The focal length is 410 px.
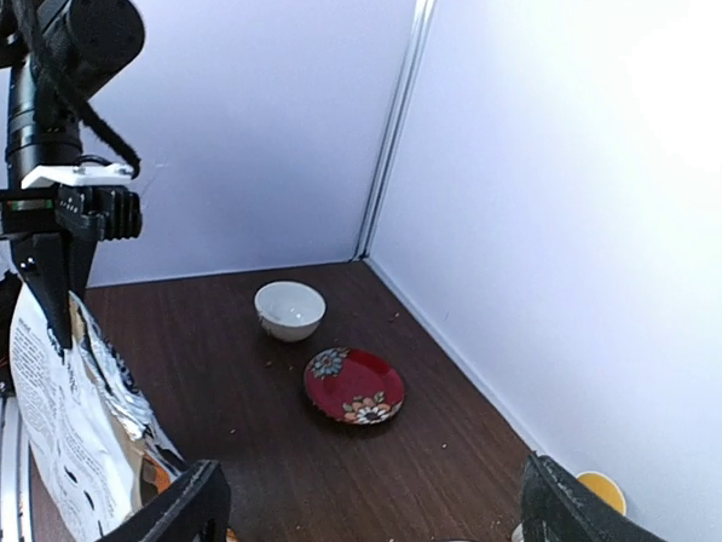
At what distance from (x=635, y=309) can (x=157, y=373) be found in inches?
27.00

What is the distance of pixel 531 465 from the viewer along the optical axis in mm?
87

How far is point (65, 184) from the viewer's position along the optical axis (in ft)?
0.562

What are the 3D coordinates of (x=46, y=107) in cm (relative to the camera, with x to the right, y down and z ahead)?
(-20.7, -10.6, 19.9)

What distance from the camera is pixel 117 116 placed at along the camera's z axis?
0.590m

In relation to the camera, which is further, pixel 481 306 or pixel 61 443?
pixel 481 306

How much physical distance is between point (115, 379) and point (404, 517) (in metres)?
0.401

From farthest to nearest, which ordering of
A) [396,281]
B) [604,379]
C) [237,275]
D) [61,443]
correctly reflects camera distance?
[396,281], [237,275], [604,379], [61,443]

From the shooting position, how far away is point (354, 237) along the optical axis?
994mm

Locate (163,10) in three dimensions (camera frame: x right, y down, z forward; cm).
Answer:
(-33.0, -43.2, 53.3)

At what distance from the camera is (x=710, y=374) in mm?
368

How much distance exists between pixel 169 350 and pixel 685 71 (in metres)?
0.836

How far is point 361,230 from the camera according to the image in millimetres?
990

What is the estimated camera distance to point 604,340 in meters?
0.506

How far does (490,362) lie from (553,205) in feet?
0.983

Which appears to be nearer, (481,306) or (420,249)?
(481,306)

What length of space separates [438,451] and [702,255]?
1.469 feet

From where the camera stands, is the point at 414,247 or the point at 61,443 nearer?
the point at 61,443

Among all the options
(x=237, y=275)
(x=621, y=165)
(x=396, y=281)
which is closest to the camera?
(x=621, y=165)

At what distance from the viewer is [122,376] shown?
212mm

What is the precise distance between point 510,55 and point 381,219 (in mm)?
484

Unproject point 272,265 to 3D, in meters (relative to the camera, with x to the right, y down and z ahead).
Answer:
(-0.200, -0.012, 0.918)

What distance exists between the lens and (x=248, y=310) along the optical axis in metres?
0.728
